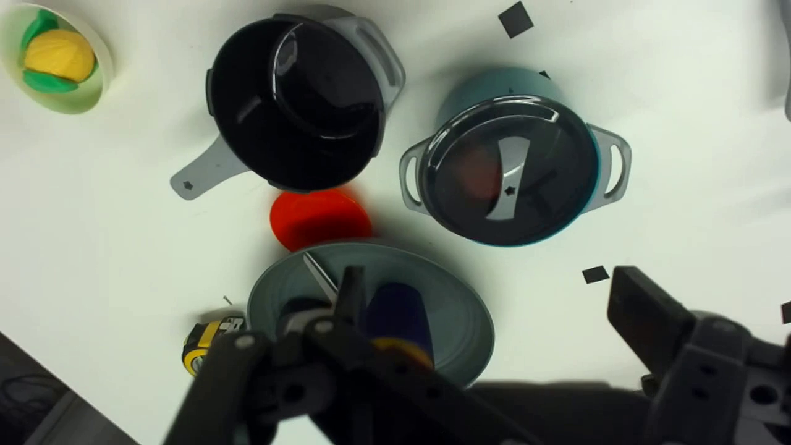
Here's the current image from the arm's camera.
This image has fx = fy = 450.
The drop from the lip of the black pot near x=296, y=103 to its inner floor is 3.2 in.
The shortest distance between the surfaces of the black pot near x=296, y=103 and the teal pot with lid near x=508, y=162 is 0.7 in.
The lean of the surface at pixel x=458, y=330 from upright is 75 degrees.
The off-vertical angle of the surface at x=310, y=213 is 87 degrees.
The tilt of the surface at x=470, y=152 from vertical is 84 degrees.
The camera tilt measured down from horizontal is 57 degrees.
